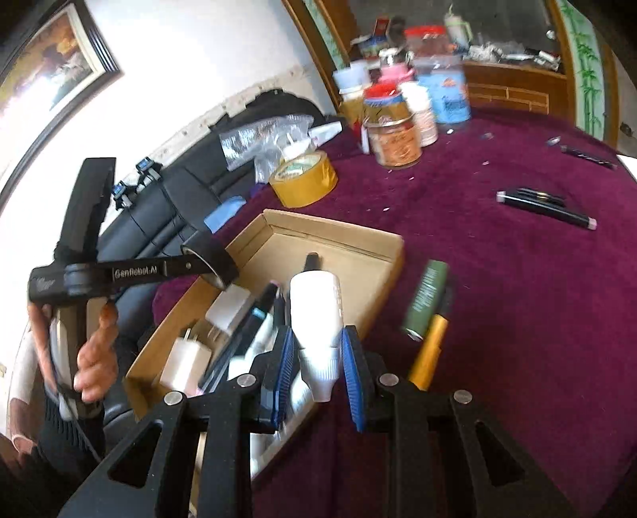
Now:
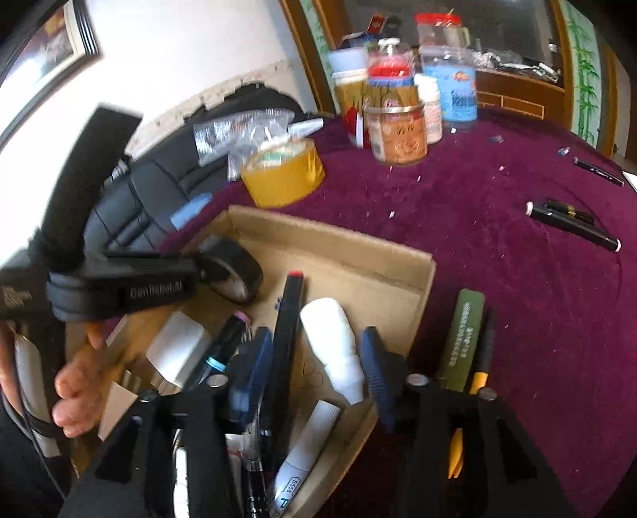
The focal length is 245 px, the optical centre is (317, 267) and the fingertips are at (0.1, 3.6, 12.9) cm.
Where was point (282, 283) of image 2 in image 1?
[303, 262]
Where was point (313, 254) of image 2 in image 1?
[325, 240]
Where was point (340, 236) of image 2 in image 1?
[341, 227]
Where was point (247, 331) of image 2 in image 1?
[279, 293]
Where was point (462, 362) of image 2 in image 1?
[425, 309]
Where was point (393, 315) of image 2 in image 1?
[374, 278]
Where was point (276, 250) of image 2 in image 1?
[299, 238]
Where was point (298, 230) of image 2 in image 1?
[314, 224]
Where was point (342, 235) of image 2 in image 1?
[342, 226]
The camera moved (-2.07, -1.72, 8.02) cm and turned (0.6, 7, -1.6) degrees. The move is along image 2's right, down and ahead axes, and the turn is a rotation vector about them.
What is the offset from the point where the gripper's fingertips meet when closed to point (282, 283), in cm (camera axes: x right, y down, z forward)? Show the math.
Same point in image 1: (303, 262)
Lens distortion: small
Corrected for the turn = (303, 262) rotated by (-0.6, -7, 1.6) degrees = (273, 264)
Shift in y = 264 - 283 = -19 px
Pixels from centre = 264 - 267 = -3 px
Depth = (focal length × move down - pixels from centre × move ahead) / shift = (245 × (-1.72) - (-3) × 8.02) / (-19) = (-421.4 - (-24.06)) / (-19) = -397.34 / (-19) = 20.9 cm
Right of the camera = (x - centre x) × depth / focal length = (282 - 317) × 20.9 / 245 = -3.0 cm
Down from the camera = (y - centre y) × depth / focal length = (283 - 267) × 20.9 / 245 = 1.4 cm
Offset = (right, down, depth) - fingertips = (-3.0, 1.4, 20.9) - (0.1, 3.6, 12.9) = (-3.1, -2.2, 8.0) cm
Is that point where the fingertips would close? no
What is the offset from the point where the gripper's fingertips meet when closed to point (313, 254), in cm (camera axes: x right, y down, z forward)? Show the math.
Same point in image 1: (325, 240)
Lens distortion: small
Corrected for the turn = (325, 240) rotated by (-0.6, -7, 1.6) degrees = (296, 242)
Shift in x = 296 - 313 = -17 px
Pixels from centre = 296 - 317 = -21 px
Depth = (focal length × move right - pixels from centre × move ahead) / shift = (245 × (-2.07) - (-21) × 8.02) / (-17) = (-507.15 - (-168.42)) / (-17) = -338.73 / (-17) = 19.9 cm
Right of the camera = (x - centre x) × depth / focal length = (313 - 317) × 19.9 / 245 = -0.3 cm
Down from the camera = (y - centre y) × depth / focal length = (254 - 267) × 19.9 / 245 = -1.1 cm
Offset = (right, down, depth) - fingertips = (-0.3, -1.1, 19.9) - (0.1, 3.6, 12.9) = (-0.4, -4.7, 7.0) cm
Is that point where the fingertips would close? no
